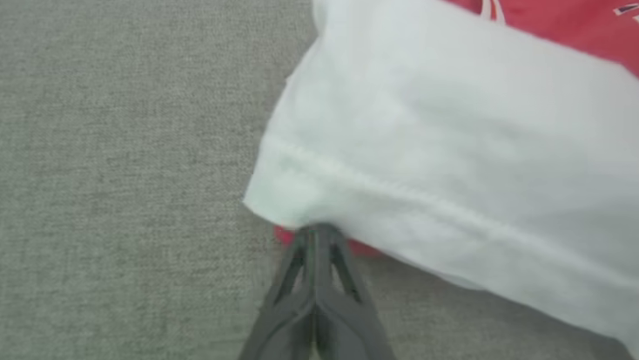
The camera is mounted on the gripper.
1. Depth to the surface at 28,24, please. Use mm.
185 millimeters.
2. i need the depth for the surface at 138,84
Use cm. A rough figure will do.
16 centimeters.
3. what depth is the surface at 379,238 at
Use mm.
105 millimeters.
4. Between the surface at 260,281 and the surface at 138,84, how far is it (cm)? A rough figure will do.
9 centimeters.
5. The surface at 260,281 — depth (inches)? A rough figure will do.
4 inches.
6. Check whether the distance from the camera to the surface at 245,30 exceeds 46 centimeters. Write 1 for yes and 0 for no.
0
